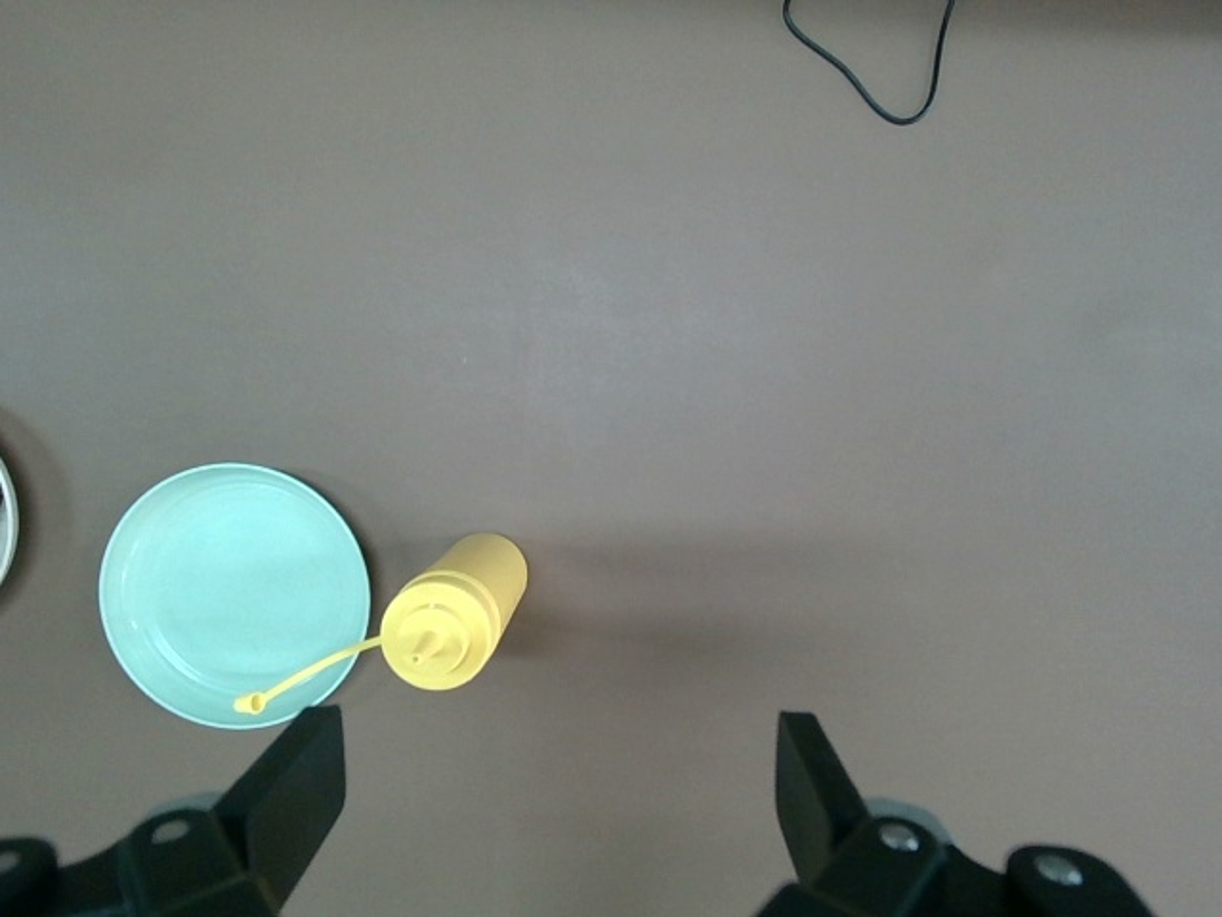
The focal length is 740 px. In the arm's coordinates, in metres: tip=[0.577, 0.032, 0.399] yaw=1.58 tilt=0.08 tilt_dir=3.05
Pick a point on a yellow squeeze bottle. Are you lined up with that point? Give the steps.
Yellow squeeze bottle: at (453, 612)
Where the gripper would land: (592, 522)
Offset right in the image ≈ -0.073 m
Offset up in the image ≈ -0.028 m
Image right, in the arm's axes = (cos(yaw), sin(yaw)) = (cos(1.58), sin(1.58)) = (-0.009, 1.000)
Image up, in the arm's axes = (-sin(yaw), cos(yaw)) = (-1.000, -0.009)
Move = offset right × image right + offset up × image up = -0.073 × (-0.009, 1.000) + (-0.028) × (-1.000, -0.009) = (0.029, -0.073) m
New position = tip + move = (0.577, 0.032) + (0.029, -0.073) = (0.606, -0.041) m
Length of the move = √(0.029² + (-0.073)²) = 0.079 m
Lined up (within 0.02 m)? 0.079 ≥ 0.02, so no
